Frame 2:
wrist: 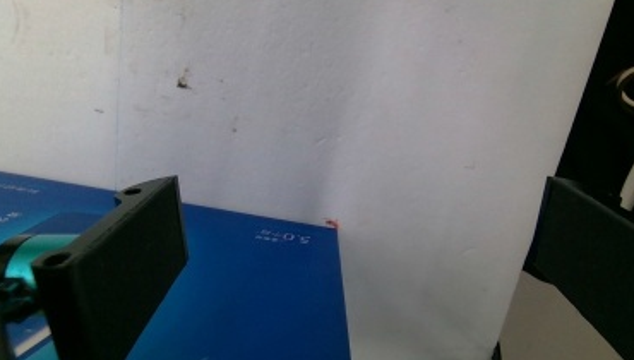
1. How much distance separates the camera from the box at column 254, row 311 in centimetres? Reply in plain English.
The z-distance from the camera to the box at column 254, row 311 is 15.8 cm.
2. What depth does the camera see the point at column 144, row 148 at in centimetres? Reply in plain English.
The point at column 144, row 148 lies at roughly 24.7 cm from the camera.
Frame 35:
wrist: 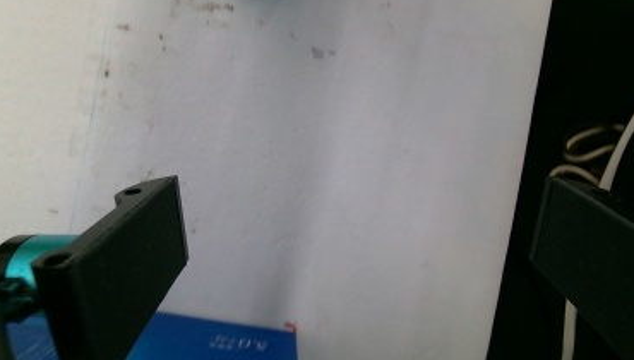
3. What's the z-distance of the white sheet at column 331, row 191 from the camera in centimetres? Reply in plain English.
The depth of the white sheet at column 331, row 191 is 25.4 cm.
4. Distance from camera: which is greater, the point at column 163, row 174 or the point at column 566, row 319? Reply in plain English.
Of the point at column 163, row 174 and the point at column 566, row 319, the one farther from the camera is the point at column 566, row 319.
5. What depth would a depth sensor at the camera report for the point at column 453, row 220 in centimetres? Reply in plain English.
The range from the camera to the point at column 453, row 220 is 26.3 cm.
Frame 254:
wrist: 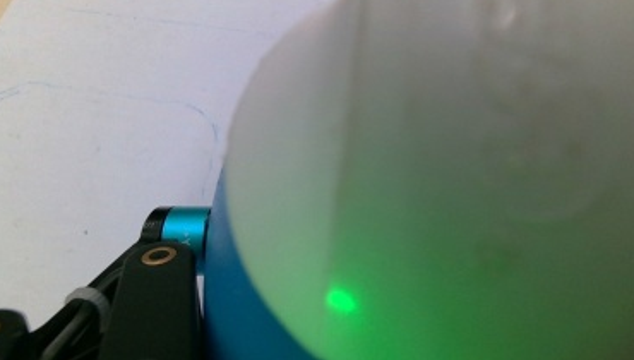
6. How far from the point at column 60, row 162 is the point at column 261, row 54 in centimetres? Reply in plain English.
Straight-line distance, the point at column 261, row 54 to the point at column 60, row 162: 16.2 cm.
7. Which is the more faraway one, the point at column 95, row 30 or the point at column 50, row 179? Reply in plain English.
Depth comparison of the point at column 95, row 30 and the point at column 50, row 179: the farther is the point at column 95, row 30.
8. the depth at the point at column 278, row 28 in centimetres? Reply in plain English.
Measured from the camera, the point at column 278, row 28 is 29.7 cm away.
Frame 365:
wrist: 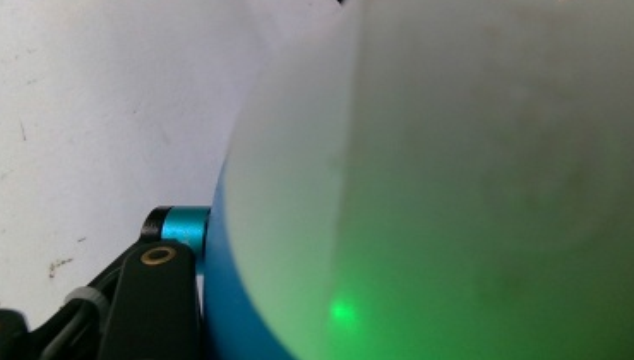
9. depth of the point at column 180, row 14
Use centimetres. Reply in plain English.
The image puts the point at column 180, row 14 at a depth of 28.2 cm.
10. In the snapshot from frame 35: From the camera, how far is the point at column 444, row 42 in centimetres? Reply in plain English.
The depth of the point at column 444, row 42 is 26.1 cm.
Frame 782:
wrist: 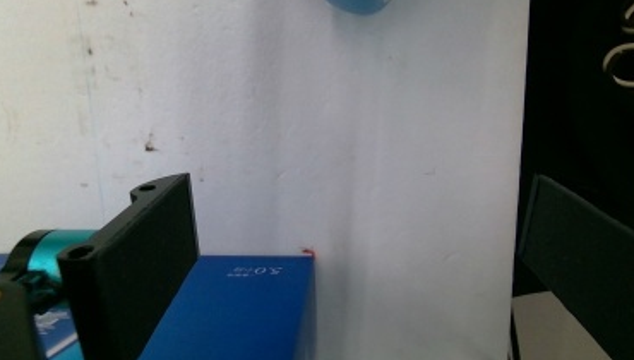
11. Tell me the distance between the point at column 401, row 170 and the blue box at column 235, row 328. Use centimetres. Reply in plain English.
The straight-line distance between the point at column 401, row 170 and the blue box at column 235, row 328 is 14.5 cm.
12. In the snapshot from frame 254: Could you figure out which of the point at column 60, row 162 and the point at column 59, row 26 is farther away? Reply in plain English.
Of the pair the point at column 60, row 162 and the point at column 59, row 26, the one farther out is the point at column 59, row 26.
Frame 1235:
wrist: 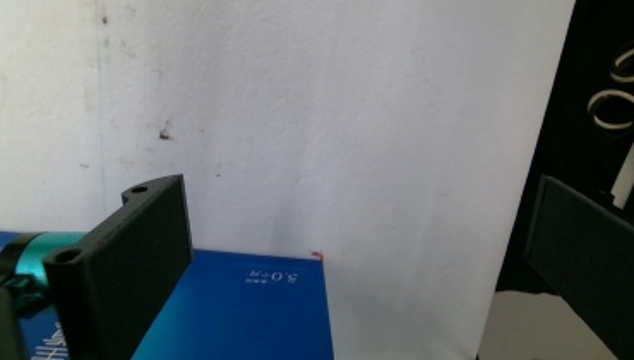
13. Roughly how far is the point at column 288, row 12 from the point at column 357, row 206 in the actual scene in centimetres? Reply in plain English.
The segment joining the point at column 288, row 12 and the point at column 357, row 206 has a length of 13.5 cm.
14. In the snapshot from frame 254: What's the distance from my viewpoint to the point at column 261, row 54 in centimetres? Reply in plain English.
The z-distance from the camera to the point at column 261, row 54 is 28.9 cm.
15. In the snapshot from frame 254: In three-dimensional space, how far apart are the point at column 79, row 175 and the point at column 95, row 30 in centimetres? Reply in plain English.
The real-world distance between the point at column 79, row 175 and the point at column 95, row 30 is approximately 12.6 cm.
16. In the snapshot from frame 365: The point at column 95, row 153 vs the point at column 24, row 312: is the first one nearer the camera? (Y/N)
N
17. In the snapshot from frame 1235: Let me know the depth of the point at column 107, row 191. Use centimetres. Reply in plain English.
The distance from the camera to the point at column 107, row 191 is 25.3 cm.
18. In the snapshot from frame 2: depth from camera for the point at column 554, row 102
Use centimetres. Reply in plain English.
The camera sees the point at column 554, row 102 at a depth of 23.9 cm.
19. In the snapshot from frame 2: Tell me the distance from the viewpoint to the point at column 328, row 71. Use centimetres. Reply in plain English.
The camera sees the point at column 328, row 71 at a depth of 23.5 cm.
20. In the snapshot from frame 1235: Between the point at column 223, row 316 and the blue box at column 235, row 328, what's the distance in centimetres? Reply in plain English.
The direct distance between the point at column 223, row 316 and the blue box at column 235, row 328 works out to 1.2 cm.
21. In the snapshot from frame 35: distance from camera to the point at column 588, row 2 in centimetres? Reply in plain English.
The point at column 588, row 2 appears at a camera distance of 37.9 cm.
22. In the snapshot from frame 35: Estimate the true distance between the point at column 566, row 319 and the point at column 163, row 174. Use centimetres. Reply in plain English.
The vector from the point at column 566, row 319 to the point at column 163, row 174 has a length of 39.0 cm.
